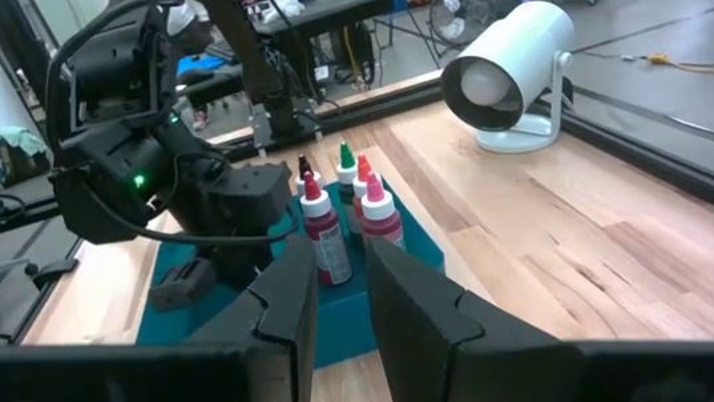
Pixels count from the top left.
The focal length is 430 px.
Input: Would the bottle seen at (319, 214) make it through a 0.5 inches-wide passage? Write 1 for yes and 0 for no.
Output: 0
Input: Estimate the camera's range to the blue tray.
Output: around 13.2 inches
